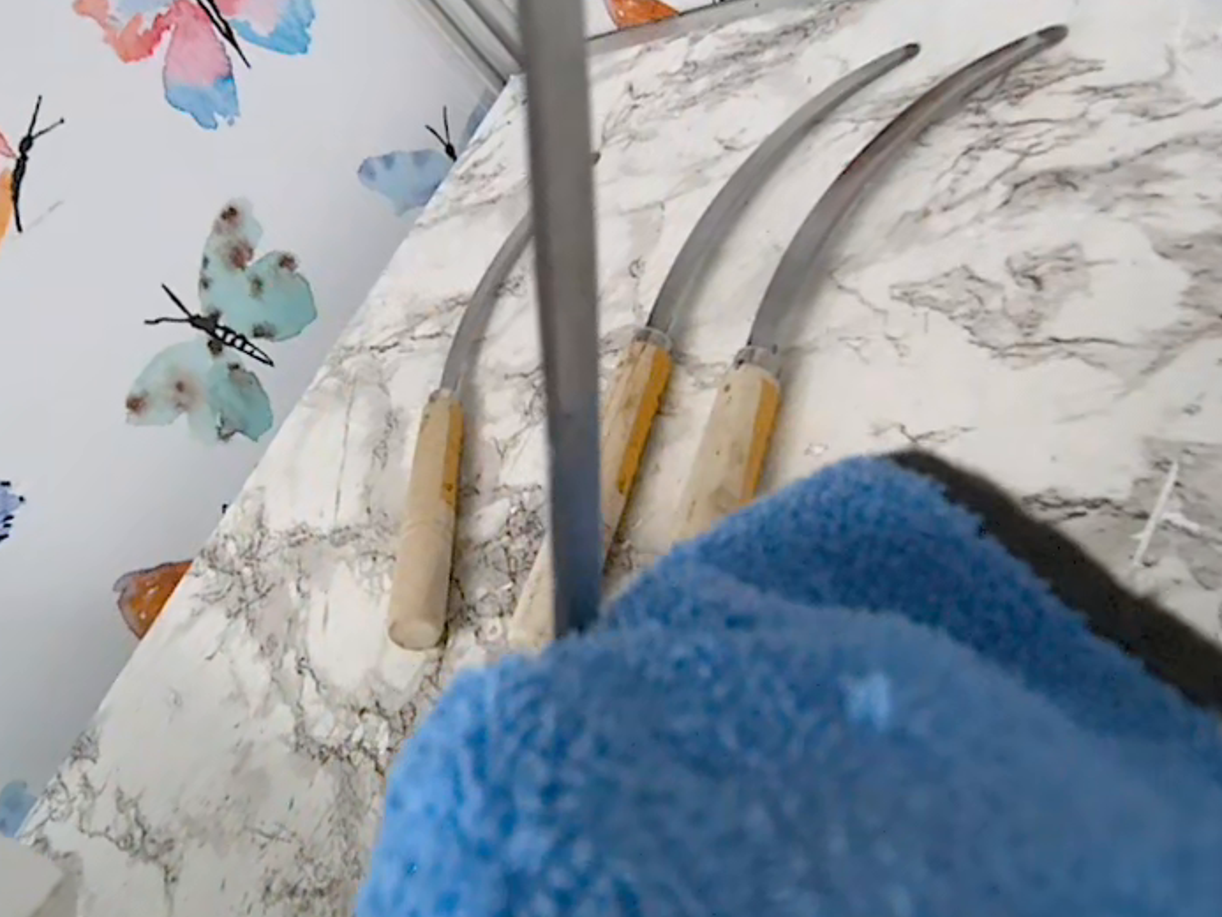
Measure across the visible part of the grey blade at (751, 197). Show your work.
True span ≈ 14.0 cm
Endpoints: (648, 318), (869, 60)
Span in the image = √((869 − 648)² + (318 − 60)²) = 340 px
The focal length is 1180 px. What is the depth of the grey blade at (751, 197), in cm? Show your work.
Distance = focal length × true span / span in the image = 1180 × 14.0 / 340 = 48.6 cm
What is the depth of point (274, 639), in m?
0.574
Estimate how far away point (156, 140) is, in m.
0.730
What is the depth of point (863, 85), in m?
0.499
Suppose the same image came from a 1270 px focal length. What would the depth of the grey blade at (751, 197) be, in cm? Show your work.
Distance = focal length × true span / span in the image = 1270 × 14.0 / 340 = 52.3 cm
